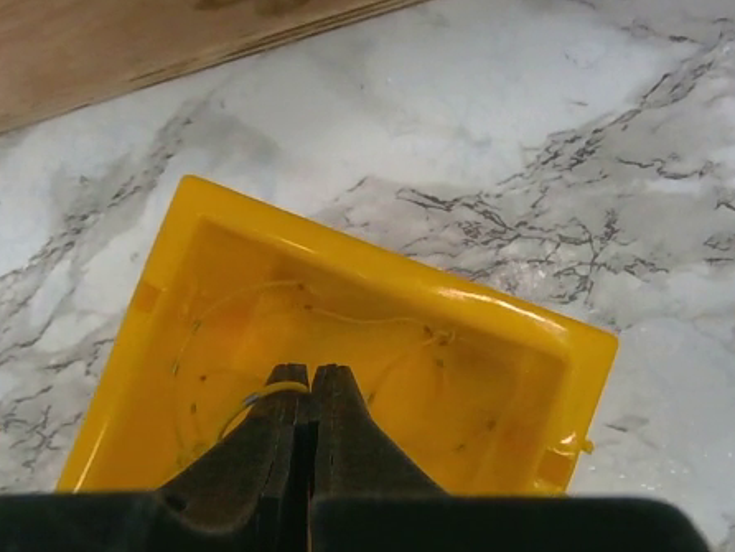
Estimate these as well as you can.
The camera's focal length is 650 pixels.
Find the depth of pixel (185, 35).
Answer: approx. 24.9 centimetres
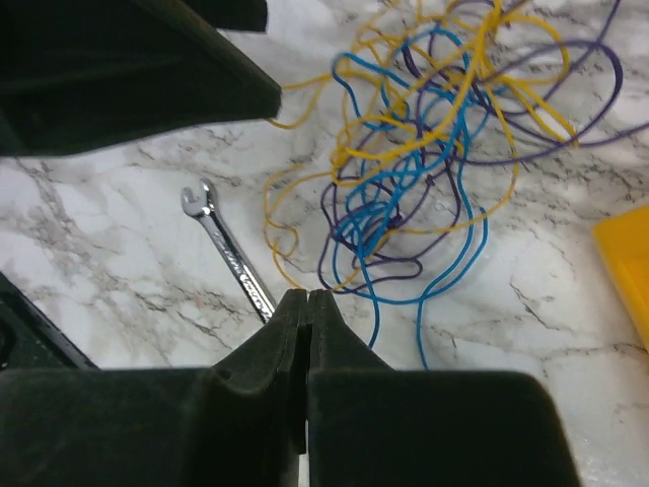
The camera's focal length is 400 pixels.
Find the depth of pixel (301, 26).
Answer: approx. 23.7 centimetres
